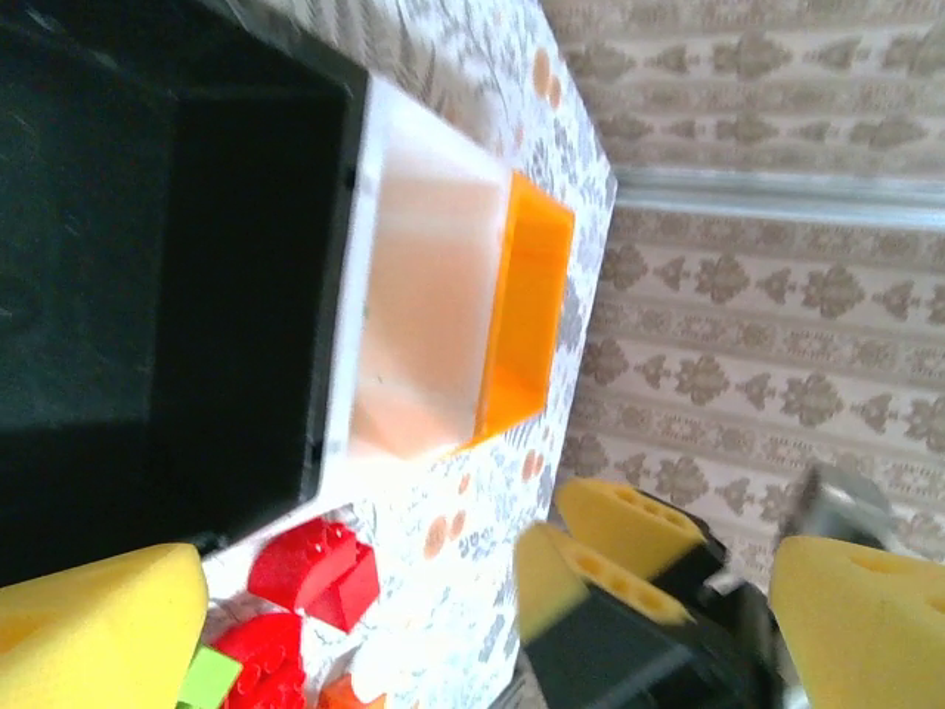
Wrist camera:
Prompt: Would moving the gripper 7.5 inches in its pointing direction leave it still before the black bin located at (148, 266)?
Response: no

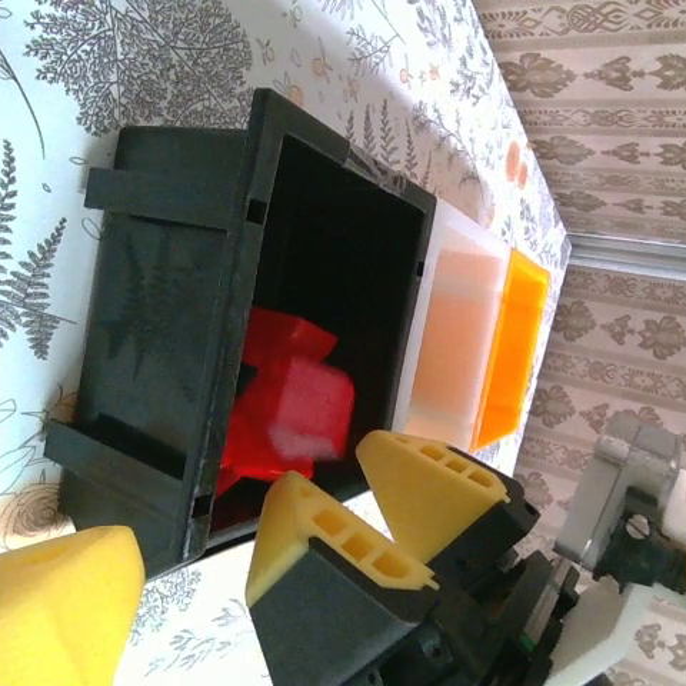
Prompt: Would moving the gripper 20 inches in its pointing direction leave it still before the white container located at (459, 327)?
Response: no

